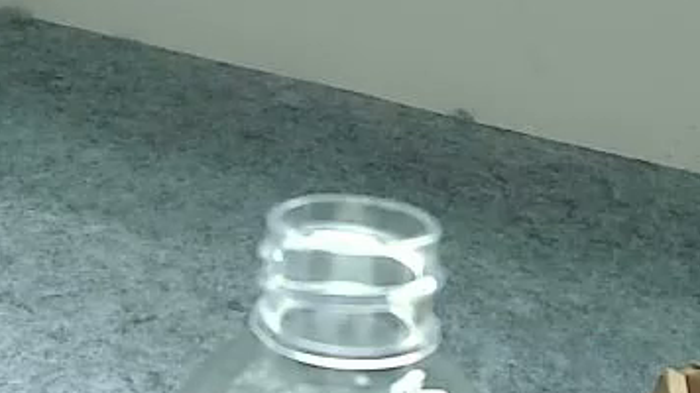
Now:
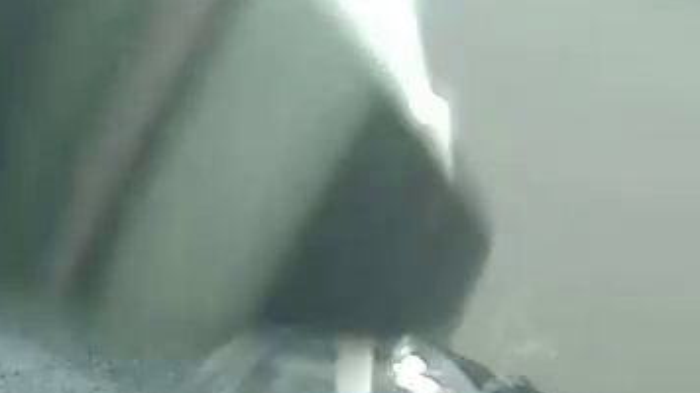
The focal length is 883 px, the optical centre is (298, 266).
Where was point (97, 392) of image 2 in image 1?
[11, 210]
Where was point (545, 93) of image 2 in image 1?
out of view
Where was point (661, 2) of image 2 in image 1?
out of view
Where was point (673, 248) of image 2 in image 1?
out of view
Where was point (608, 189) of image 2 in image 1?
out of view
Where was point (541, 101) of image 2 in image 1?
out of view
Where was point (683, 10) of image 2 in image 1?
out of view
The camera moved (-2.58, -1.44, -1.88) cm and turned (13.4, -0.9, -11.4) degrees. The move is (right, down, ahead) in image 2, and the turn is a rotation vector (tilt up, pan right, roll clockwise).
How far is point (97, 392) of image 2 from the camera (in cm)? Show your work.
Match in image 1: (11, 210)
Lens distortion: small
With the camera's turn undone = (11, 210) rotated by (-13.4, 0.9, 11.4) degrees = (21, 362)
Shift in x = 21 - 97 = -76 px
Pixels from centre = 21 - 298 = -277 px
Depth = (focal length * move right - pixels from centre * move ahead) / shift = (883 * (-2.58) - (-277) * (-1.88)) / (-76) = (-2278.14 - 520.76) / (-76) = -2798.9 / (-76) = 36.8 cm
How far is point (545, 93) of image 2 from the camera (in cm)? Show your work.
Match in image 1: out of view, so can't triangulate
Depth ~ 43.5 cm
